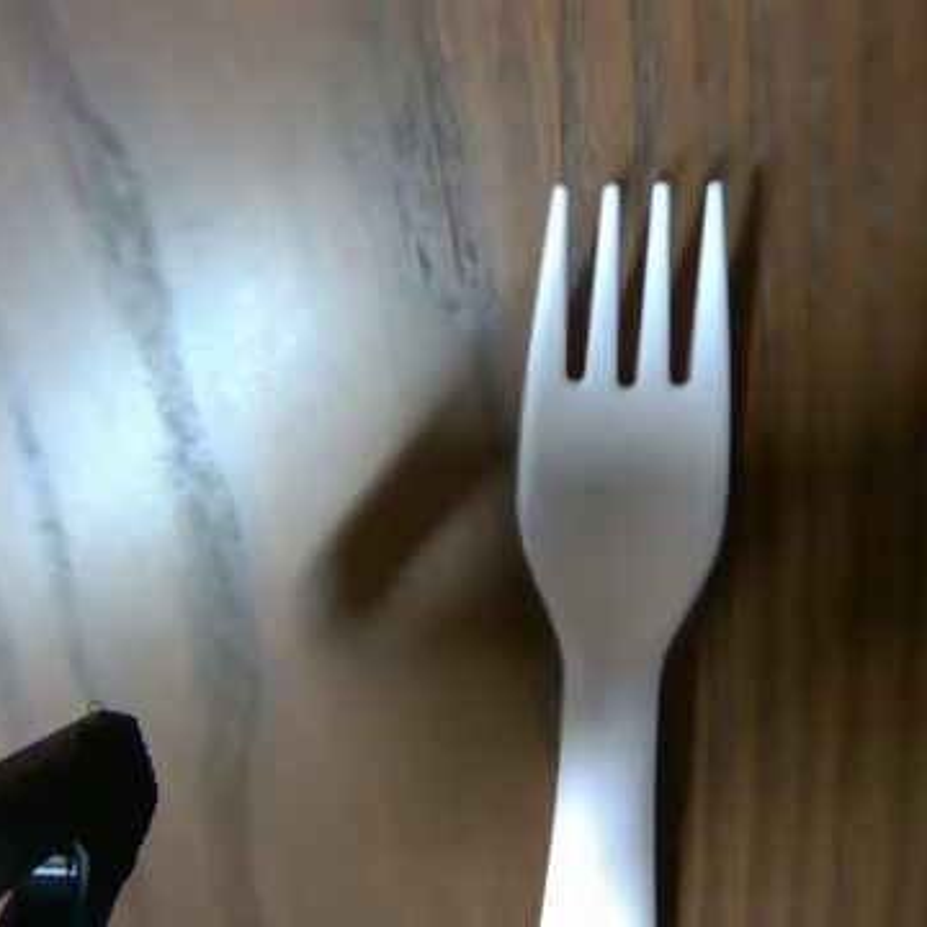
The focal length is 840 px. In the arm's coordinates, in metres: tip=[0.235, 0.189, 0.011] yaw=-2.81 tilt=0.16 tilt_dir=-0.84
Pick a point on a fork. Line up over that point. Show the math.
Fork: pixel (619, 518)
Going straight down, the gripper lands at: (532, 647)
Gap right in the picture ~ 0.011 m
Gap up in the picture ~ 0.020 m
Picture right, in the arm's axes = (cos(yaw), sin(yaw)) = (cos(-2.81), sin(-2.81)) = (-0.946, -0.326)
Picture up, in the arm's axes = (-sin(yaw), cos(yaw)) = (0.326, -0.946)
Move = gap right * picture right + gap up * picture up = 0.011 * (-0.946, -0.326) + 0.020 * (0.326, -0.946) = (-0.004, -0.023) m
New position = tip + move = (0.235, 0.189) + (-0.004, -0.023) = (0.231, 0.166) m
Distance to move = sqrt((-0.004)**2 + (-0.023)**2) = 0.023 m
Already lined up (within 0.02 m)? 0.023 >= 0.02, so no
